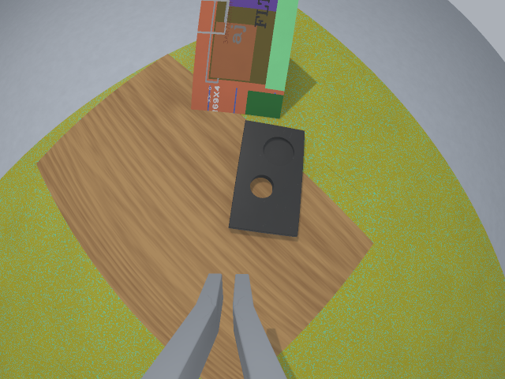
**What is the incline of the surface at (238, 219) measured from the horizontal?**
~0 deg

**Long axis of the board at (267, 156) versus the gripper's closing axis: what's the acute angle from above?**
~83 deg

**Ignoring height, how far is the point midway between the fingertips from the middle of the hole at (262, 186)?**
~3 in

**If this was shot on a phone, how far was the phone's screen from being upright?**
~73 deg

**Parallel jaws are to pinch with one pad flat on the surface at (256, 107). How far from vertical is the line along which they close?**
~45 deg

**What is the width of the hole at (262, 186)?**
~1 in

